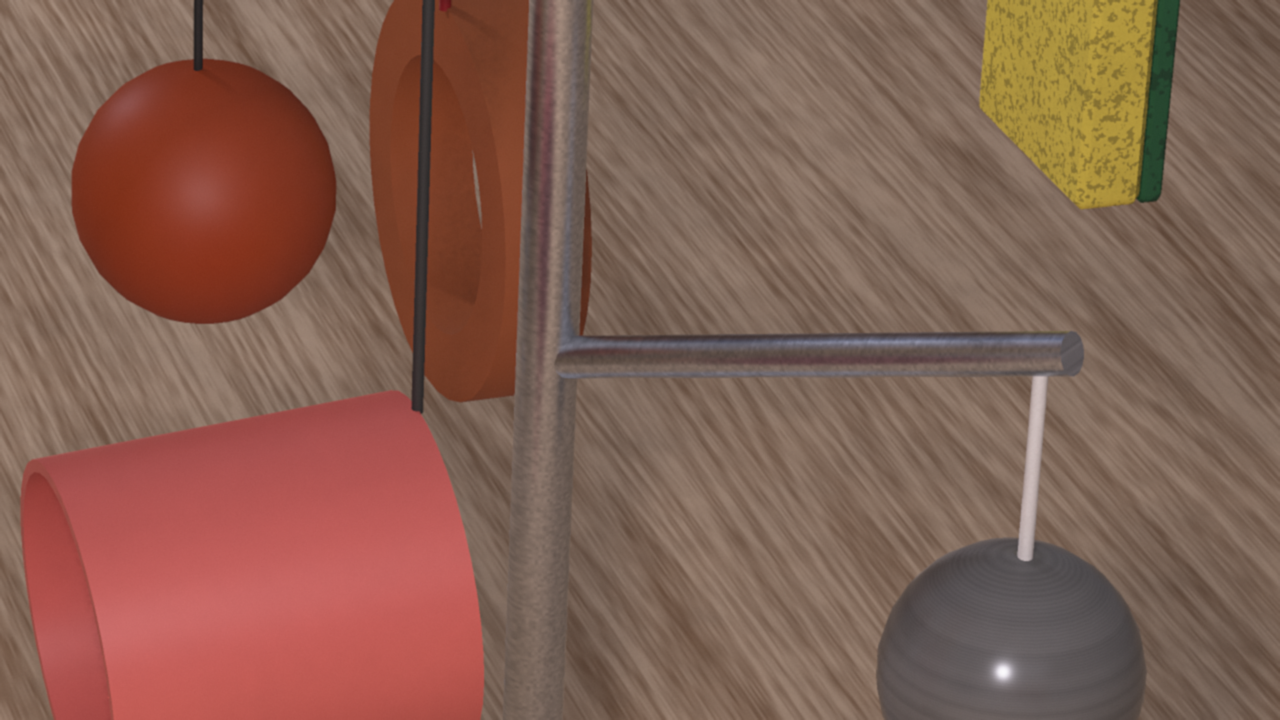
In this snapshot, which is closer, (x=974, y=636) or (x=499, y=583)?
(x=974, y=636)

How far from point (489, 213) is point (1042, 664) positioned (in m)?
0.208

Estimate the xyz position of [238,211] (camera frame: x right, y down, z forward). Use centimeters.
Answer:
(-9.9, -3.6, 130.2)

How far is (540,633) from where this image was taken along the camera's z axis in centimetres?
138.3

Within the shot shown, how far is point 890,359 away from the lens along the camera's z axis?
1289mm

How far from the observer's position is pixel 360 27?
209.6cm

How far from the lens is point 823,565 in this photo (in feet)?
5.590

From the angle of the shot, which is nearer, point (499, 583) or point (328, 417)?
point (328, 417)

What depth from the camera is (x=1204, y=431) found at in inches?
71.00

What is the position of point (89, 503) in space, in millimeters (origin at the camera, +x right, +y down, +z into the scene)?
(-126, 33, 1209)

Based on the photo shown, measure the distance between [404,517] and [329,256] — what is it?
2.259 ft

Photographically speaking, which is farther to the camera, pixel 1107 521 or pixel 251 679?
pixel 1107 521

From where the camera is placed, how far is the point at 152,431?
5.804 feet

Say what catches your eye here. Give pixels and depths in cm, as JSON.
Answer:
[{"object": "ball", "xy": [203, 191], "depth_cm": 130.0}]

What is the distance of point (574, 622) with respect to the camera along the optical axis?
1.662m

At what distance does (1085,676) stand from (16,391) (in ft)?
1.987

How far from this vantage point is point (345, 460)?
122.4 cm

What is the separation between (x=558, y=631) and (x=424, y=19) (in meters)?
0.241
